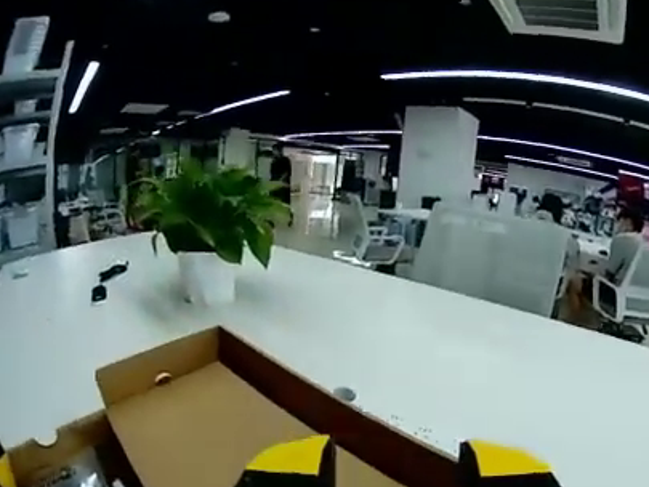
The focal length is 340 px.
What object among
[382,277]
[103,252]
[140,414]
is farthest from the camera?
[103,252]

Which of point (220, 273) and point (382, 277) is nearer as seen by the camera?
point (220, 273)

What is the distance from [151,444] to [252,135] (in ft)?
17.973

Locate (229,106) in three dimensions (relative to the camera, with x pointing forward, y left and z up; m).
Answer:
(5.016, 1.588, 2.225)

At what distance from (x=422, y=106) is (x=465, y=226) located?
473.9 centimetres

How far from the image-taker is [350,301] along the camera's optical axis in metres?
0.815

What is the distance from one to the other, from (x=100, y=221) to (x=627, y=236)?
20.214 feet

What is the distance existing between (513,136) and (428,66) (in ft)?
6.672

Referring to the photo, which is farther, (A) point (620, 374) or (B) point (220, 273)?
(B) point (220, 273)

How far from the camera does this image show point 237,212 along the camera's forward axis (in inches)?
27.88

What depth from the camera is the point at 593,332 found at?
62.6cm

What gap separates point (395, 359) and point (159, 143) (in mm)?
5773

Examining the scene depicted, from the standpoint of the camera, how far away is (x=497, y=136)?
462.2 cm

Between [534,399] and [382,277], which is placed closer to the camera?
[534,399]

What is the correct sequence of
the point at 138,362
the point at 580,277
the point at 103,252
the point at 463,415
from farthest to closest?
the point at 580,277 → the point at 103,252 → the point at 463,415 → the point at 138,362

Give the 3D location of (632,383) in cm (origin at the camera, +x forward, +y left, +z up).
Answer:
(39.4, -57.3, -25.0)

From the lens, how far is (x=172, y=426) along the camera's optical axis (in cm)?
24.3

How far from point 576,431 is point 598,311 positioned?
220.8 centimetres

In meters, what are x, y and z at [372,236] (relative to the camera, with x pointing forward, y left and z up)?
(3.085, -0.440, 0.068)

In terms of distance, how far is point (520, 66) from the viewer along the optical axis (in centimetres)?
279.5

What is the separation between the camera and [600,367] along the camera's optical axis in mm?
467

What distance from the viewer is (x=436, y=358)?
1.796 feet

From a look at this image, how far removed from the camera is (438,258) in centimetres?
103.6
